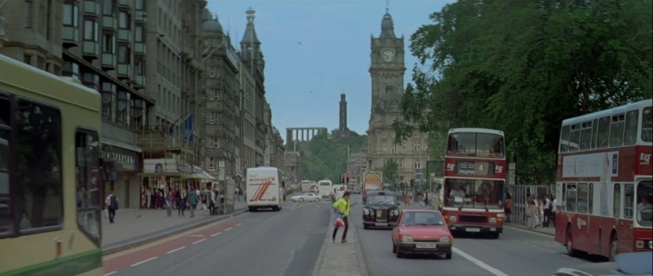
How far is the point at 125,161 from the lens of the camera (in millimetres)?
63250

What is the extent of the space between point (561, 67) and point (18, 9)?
23607 millimetres

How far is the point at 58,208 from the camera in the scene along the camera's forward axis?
10156 millimetres

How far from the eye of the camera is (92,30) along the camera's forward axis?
185ft

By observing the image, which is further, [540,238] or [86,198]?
[540,238]

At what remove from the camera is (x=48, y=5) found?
4681cm

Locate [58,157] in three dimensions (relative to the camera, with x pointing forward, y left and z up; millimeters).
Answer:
(10188, 2874, -204)

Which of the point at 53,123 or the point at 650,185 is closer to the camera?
the point at 53,123

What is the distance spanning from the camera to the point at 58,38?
47.9 meters

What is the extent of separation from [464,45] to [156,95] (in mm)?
28136

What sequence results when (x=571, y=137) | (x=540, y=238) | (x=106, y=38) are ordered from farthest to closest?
(x=106, y=38)
(x=540, y=238)
(x=571, y=137)

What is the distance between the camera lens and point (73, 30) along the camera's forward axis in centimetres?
5094

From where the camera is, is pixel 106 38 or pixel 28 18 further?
pixel 106 38

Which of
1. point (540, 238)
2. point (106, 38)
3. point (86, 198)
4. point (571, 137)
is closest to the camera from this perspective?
point (86, 198)

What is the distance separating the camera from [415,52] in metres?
58.2

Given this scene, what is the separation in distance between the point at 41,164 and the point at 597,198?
60.9 feet

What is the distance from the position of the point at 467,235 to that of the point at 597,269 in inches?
1381

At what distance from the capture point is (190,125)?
234ft

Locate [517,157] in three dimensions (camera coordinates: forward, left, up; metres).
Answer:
(56.06, -11.25, -1.12)

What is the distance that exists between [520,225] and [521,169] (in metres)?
13.9

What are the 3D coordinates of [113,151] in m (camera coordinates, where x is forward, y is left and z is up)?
(58.00, 12.96, -0.83)

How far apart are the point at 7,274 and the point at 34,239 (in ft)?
2.89

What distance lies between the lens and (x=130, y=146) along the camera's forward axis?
63906 mm
